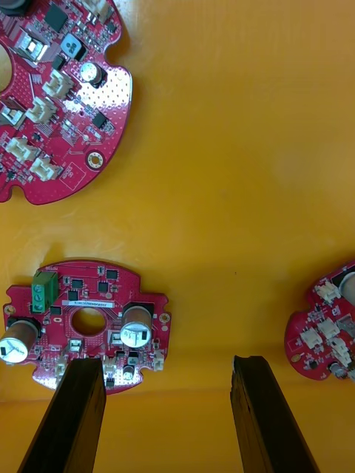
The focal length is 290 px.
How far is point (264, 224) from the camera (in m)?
0.145
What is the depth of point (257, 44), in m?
0.110
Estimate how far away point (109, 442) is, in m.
0.179
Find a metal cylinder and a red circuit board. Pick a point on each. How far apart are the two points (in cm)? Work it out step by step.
Metal cylinder: pixel (137, 324), depth ≈ 14.5 cm
Red circuit board: pixel (57, 334), depth ≈ 16.4 cm
Offset in the image plane ≈ 4.9 cm
Depth offset = 16.4 − 14.5 = 1.9 cm
Distance = √(offset in the image plane² + depth offset²) = √(4.9² + 1.9²) = 5.3 cm
